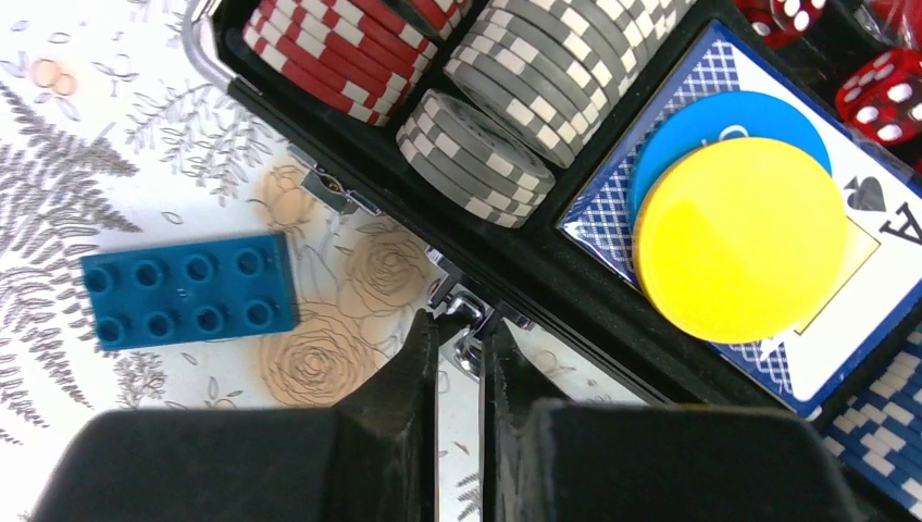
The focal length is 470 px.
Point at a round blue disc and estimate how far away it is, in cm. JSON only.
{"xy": [737, 113], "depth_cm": 11.4}
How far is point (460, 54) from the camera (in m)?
0.099
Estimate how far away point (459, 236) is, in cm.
11.9
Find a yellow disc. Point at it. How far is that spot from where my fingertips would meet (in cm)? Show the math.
Where the fingertips would meet: at (463, 324), depth ~ 14.9 cm
Yellow disc: at (740, 231), depth ~ 11.3 cm
Forward = object depth - fingertip depth = 11.3 - 14.9 = -3.6 cm
Right of the fingertips ~ 6.8 cm
Down from the fingertips ~ -2.7 cm
Straight-line distance = sqrt(forward**2 + right**2 + down**2) = sqrt((-3.6)**2 + 6.8**2 + (-2.7)**2) = 8.2 cm
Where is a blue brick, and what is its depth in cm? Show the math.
Pixel: (206, 290)
Edges: (91, 305), (292, 280)
Span in pixels = sqrt((292 - 91)**2 + (305 - 280)**2) = 203 px
Actual span ~ 6.5 cm
Depth = focal length * actual span / span in pixels = 470 * 6.5 / 203 = 15.0 cm
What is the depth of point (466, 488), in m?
0.169
